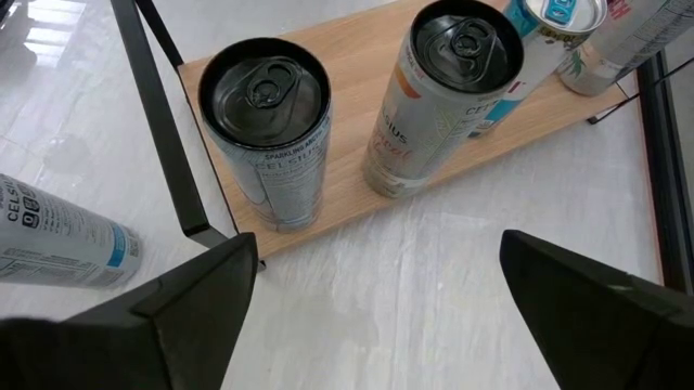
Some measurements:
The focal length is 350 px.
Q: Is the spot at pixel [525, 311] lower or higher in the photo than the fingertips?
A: lower
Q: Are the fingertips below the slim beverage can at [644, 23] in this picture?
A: yes
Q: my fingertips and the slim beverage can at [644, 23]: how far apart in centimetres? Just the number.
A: 31.3
